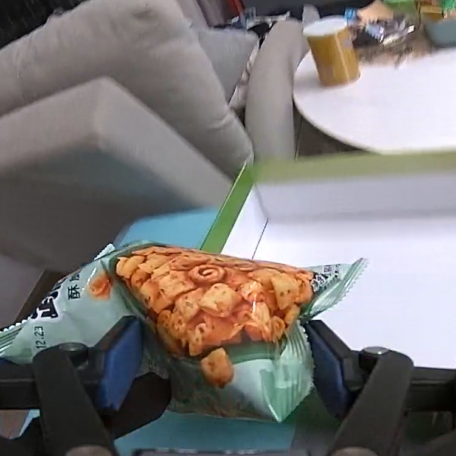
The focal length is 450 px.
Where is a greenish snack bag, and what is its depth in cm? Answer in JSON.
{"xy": [232, 348], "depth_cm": 11.8}
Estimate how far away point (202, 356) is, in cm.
11.8
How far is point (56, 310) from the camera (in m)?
0.150
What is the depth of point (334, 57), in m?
0.771
